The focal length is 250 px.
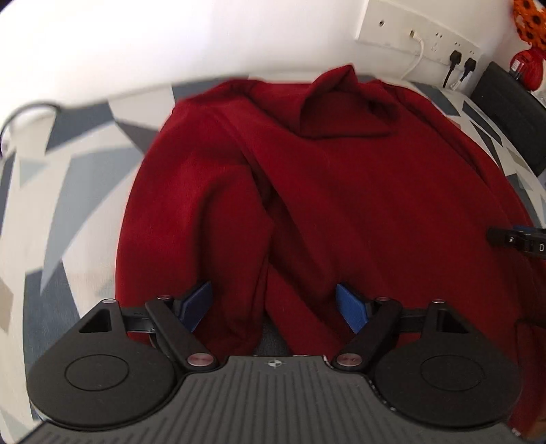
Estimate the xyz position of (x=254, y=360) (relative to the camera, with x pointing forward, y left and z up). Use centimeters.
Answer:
(6.0, 0.5, -3.6)

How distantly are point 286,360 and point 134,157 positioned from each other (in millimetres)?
233

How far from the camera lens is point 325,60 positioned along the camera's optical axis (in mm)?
353

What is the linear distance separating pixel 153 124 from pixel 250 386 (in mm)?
277

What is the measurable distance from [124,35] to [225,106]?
20.0cm

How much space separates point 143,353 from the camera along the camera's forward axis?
0.058m

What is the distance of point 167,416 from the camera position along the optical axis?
3.8cm

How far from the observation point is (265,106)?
21.5 cm

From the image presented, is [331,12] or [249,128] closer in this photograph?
[249,128]

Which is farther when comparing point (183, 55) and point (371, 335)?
point (183, 55)

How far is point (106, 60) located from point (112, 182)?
0.192 metres

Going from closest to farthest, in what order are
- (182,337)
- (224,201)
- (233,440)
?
1. (233,440)
2. (182,337)
3. (224,201)

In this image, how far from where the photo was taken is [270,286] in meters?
0.146

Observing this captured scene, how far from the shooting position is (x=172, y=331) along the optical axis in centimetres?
7.4

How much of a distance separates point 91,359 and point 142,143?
0.761 feet

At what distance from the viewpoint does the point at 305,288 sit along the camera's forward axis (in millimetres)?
148

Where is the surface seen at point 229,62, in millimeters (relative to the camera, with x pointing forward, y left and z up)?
(308, 64, 234)

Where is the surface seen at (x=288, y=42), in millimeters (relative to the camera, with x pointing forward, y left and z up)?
(308, -21, 273)

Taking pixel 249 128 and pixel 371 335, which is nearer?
pixel 371 335

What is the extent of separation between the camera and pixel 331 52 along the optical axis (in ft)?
1.125

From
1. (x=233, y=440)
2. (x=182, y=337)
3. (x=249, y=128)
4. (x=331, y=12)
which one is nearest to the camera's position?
(x=233, y=440)

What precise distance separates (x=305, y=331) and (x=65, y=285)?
0.601 ft

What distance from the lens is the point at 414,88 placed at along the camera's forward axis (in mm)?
405
